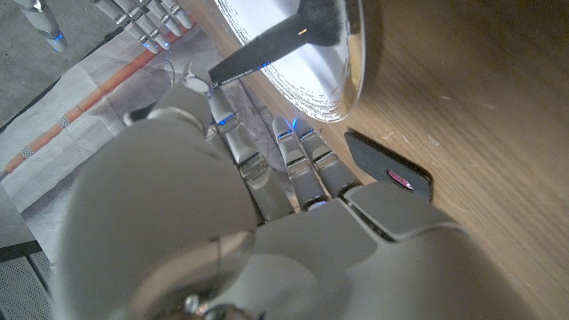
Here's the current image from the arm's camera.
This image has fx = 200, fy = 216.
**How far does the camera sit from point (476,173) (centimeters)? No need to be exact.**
12 cm

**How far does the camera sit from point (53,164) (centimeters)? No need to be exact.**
66 cm

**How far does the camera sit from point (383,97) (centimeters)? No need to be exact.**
14 cm

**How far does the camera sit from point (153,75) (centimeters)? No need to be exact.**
67 cm

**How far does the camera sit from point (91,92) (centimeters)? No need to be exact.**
67 cm

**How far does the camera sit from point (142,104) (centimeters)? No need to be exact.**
66 cm

